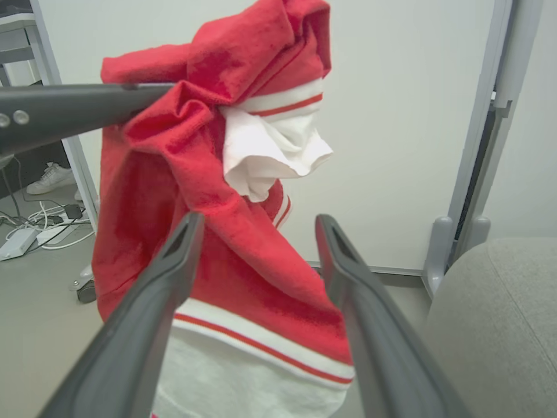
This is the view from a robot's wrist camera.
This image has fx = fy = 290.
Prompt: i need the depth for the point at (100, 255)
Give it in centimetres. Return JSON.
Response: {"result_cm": 14.4}

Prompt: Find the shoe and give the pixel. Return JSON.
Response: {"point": [47, 176]}

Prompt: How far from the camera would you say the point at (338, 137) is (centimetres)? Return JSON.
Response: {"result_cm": 63.5}

